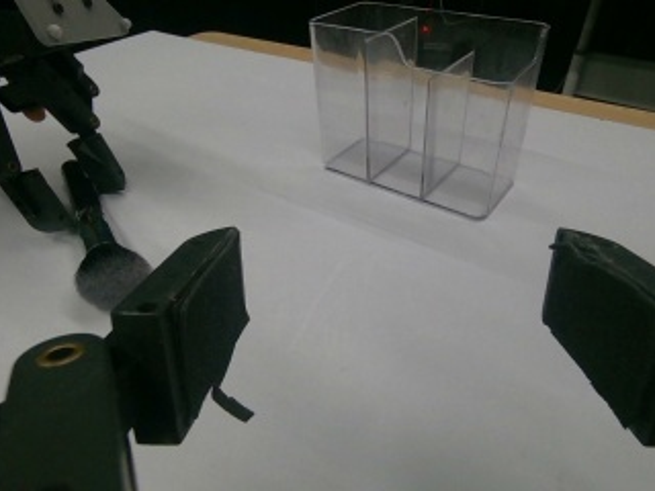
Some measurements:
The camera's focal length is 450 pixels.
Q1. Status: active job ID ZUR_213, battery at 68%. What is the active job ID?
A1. The job ID is ZUR_213.

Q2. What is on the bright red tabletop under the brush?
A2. The tabletop is white, not bright red, and only its plain surface is seen under the brush.

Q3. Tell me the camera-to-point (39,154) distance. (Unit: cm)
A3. 37.4 centimetres

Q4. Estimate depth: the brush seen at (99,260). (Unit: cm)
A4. 23.1 centimetres

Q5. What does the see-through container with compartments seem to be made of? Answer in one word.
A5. Plastic

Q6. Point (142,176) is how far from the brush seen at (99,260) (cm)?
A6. 12.4 centimetres

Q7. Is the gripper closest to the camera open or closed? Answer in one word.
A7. Open

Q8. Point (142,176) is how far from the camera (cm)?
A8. 33.8 centimetres

